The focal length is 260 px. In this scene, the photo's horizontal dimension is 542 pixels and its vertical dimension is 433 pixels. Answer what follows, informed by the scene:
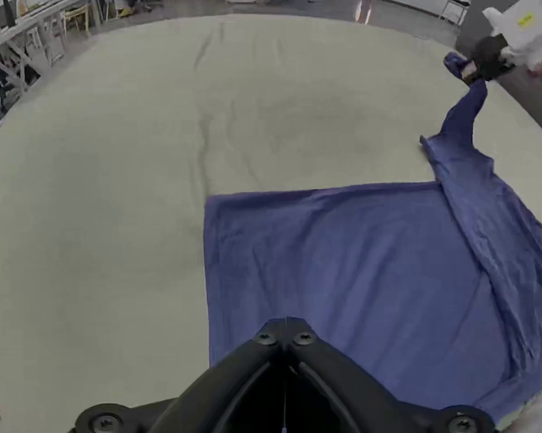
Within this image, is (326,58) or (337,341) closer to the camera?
(337,341)

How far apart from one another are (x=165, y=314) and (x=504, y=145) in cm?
81.3

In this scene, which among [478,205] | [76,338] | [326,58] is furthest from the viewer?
[326,58]

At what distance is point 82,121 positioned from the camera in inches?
17.31

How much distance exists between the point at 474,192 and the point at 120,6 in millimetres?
4986

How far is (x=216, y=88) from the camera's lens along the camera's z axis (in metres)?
0.50

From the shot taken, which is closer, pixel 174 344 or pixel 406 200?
pixel 174 344

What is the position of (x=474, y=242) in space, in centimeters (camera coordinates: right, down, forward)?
(31.0, 4.4, 31.1)

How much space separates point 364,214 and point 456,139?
302mm

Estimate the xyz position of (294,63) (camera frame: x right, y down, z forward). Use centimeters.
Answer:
(5.7, -39.1, 58.0)

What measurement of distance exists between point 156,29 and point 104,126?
71.1 cm

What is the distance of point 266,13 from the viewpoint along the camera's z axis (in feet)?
8.71

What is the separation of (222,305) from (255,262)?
0.06 meters

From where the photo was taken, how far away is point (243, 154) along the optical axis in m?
0.39

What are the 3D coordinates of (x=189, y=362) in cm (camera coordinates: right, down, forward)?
(-8.4, 14.9, 22.9)

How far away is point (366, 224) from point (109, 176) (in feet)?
1.27

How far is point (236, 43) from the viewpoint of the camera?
656 millimetres

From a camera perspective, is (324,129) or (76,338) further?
(324,129)

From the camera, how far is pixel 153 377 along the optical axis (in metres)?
0.22

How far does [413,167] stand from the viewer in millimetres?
391

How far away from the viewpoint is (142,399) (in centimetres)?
20.1

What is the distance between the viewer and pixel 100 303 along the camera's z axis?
0.829 ft

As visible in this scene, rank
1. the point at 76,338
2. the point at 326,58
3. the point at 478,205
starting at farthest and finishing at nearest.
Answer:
the point at 326,58, the point at 478,205, the point at 76,338
